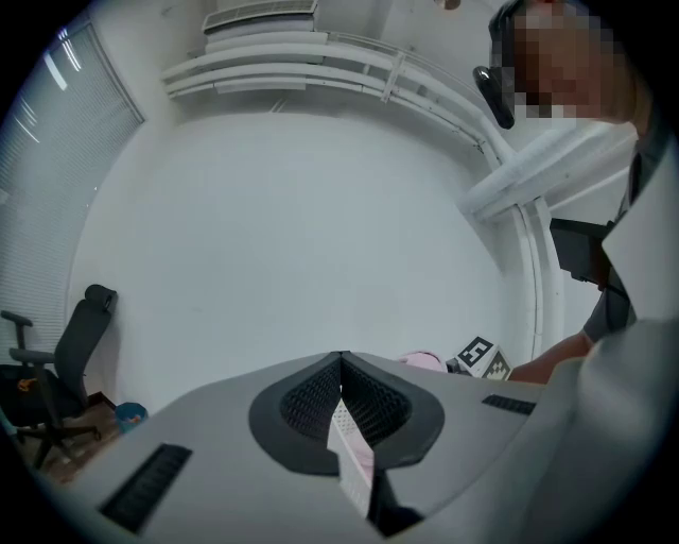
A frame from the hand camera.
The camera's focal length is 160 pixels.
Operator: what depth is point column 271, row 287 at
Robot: 69.1cm
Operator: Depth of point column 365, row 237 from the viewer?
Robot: 81.3cm
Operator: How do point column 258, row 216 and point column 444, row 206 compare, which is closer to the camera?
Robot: Point column 258, row 216
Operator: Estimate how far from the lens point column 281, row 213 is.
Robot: 76.4cm
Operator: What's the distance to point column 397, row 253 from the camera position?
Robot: 82.8cm
